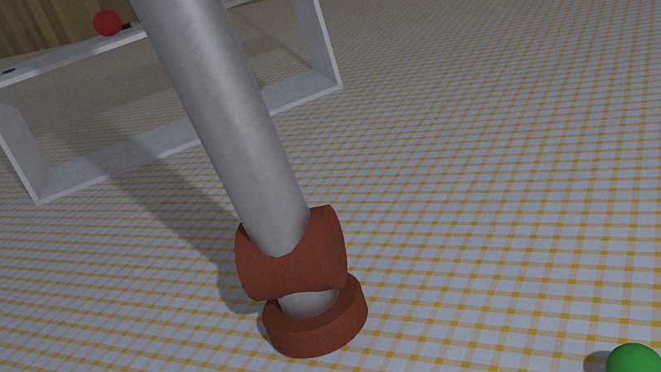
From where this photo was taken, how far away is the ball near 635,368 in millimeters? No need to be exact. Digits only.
444
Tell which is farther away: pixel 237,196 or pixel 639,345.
pixel 237,196
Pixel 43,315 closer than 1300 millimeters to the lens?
Yes.
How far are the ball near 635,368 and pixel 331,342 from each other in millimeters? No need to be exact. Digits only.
276
